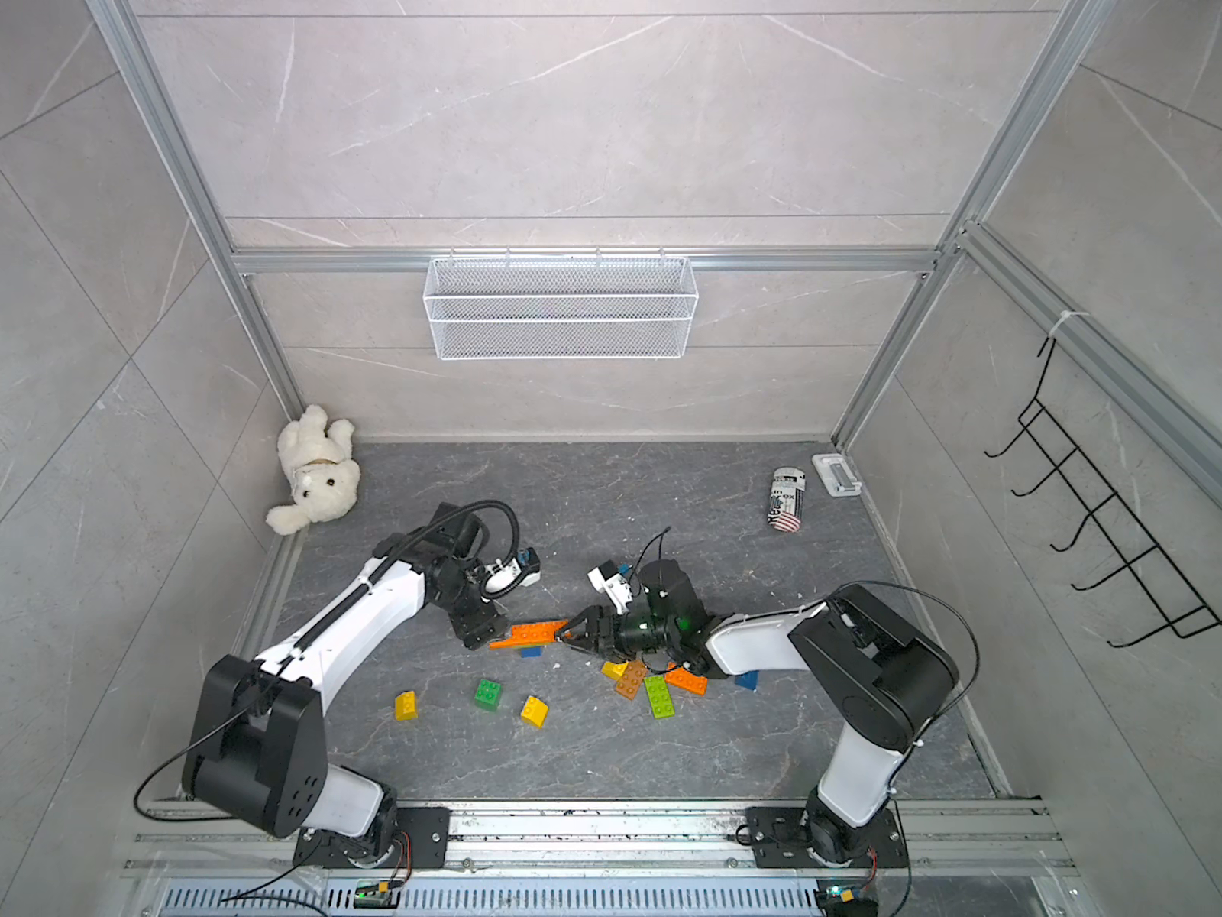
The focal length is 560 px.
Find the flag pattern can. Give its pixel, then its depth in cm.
(787, 481), 111.1 cm
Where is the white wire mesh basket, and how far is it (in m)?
(643, 315), 0.955 m
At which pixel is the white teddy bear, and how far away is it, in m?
(322, 472), 1.053 m
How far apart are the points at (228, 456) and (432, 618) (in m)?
0.52
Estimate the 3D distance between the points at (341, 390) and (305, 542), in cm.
32.7
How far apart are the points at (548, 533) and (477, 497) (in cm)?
16.9
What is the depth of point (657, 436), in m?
1.27
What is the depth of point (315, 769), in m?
0.46
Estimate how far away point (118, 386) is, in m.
0.72
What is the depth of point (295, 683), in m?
0.45
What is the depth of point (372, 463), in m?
1.20
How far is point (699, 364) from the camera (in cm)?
111.6
